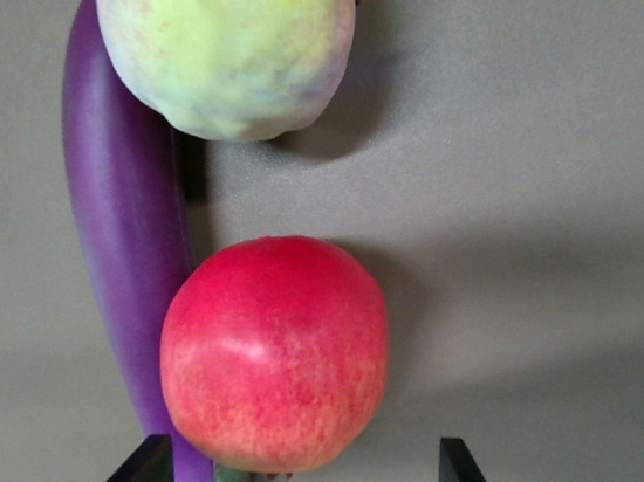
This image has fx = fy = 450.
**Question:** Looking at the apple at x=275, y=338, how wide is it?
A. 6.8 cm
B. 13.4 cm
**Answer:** A

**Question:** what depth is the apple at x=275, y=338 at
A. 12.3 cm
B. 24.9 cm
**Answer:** A

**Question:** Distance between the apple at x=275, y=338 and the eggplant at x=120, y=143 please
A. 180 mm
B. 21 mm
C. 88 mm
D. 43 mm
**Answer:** C

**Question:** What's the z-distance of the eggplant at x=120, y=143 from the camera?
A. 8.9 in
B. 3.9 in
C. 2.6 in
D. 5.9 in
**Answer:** D

